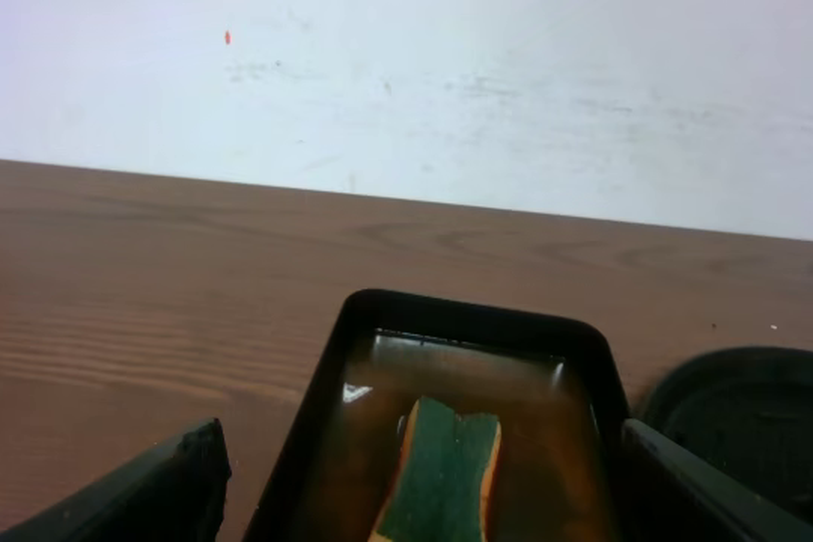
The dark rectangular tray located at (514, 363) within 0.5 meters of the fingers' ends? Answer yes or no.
Yes.
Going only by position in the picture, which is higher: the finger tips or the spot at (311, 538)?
The finger tips.
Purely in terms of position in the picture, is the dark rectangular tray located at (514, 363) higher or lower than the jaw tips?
Higher.
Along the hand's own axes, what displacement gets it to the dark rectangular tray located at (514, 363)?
0.070 meters to the right; 0.150 meters down; 0.228 meters forward.
